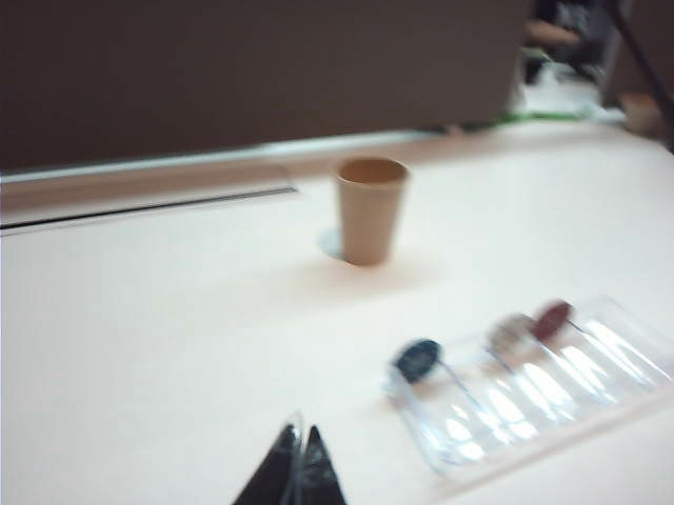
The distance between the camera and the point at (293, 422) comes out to 32 cm.
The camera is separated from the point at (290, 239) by 52 cm.
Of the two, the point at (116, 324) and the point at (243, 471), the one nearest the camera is the point at (243, 471).
